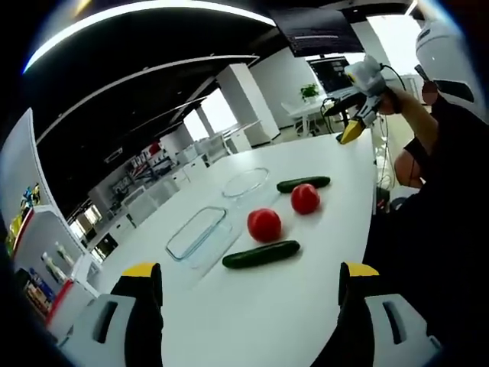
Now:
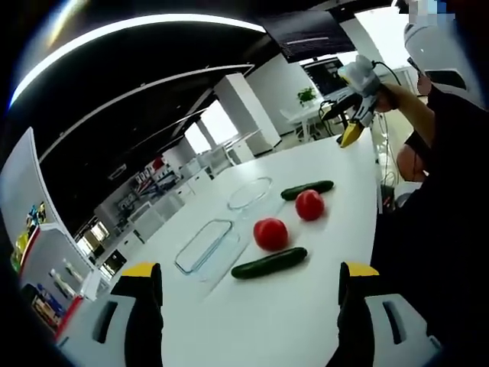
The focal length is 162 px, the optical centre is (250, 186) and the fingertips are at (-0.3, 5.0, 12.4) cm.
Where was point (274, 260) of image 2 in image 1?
[267, 251]
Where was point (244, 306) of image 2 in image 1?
[234, 295]
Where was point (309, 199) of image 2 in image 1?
[304, 193]
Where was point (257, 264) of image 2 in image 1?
[250, 254]
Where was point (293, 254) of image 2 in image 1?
[286, 247]
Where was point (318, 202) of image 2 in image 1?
[313, 196]
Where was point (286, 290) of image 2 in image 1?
[277, 282]
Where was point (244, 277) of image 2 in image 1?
[234, 266]
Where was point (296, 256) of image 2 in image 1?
[289, 249]
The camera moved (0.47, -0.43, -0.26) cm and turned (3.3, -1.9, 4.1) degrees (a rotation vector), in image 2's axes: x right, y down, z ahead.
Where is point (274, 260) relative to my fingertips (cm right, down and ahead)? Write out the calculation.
Same point in image 1: (267, 251)
Lens distortion: small
Without the rotation = (267, 251) rotated by (-3.3, 1.9, -4.1) degrees = (278, 261)
Shift in x = 278 - 274 = 4 px, too small to triangulate
Estimated depth ~ 27.0 cm
Right of the camera ~ 4.5 cm
Down from the camera ~ 13.5 cm
Offset = (right, down, depth) - fingertips = (4.5, 13.5, 27.0) - (-0.3, 5.0, 12.4) = (4.8, 8.5, 14.6) cm
Between the fingers? no
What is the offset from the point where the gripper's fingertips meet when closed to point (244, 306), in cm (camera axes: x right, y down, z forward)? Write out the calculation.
Same point in image 1: (234, 295)
Lens distortion: too large to triangulate
Estimated depth ~ 23.7 cm
Right of the camera ~ -1.1 cm
Down from the camera ~ 22.0 cm
Offset = (right, down, depth) - fingertips = (-1.1, 22.0, 23.7) - (-0.3, 5.0, 12.4) = (-0.8, 17.0, 11.3) cm
Between the fingers? no
